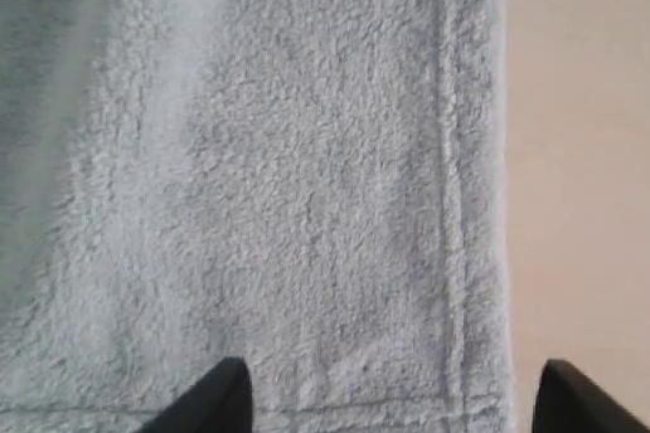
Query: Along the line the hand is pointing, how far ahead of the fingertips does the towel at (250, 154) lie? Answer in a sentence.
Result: Depth-wise, along the approach, the towel at (250, 154) lies in front of the fingers by 8.3 cm.
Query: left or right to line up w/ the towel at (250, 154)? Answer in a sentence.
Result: Relative to the end effector, the towel at (250, 154) falls on the left.
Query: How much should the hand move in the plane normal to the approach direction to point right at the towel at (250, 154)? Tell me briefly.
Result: Move the gripper 4.4 cm left and 3.0 cm up.
